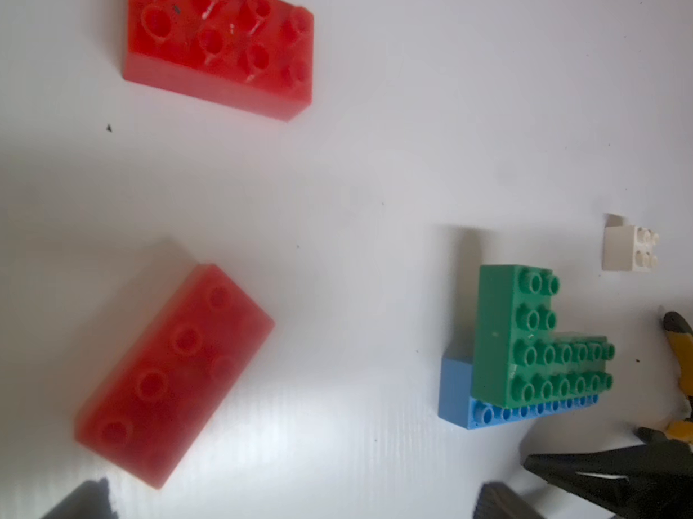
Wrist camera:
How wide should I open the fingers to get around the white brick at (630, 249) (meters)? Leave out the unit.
0.036
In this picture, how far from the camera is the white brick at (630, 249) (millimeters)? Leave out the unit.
276
